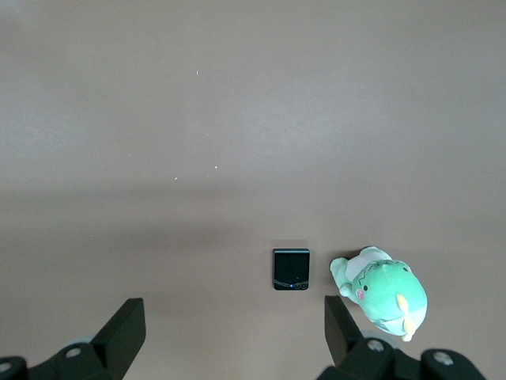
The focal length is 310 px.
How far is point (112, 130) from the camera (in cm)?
57.9
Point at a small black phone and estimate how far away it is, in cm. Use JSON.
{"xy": [290, 268], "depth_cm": 61.0}
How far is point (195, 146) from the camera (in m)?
0.59
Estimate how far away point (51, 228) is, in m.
0.60
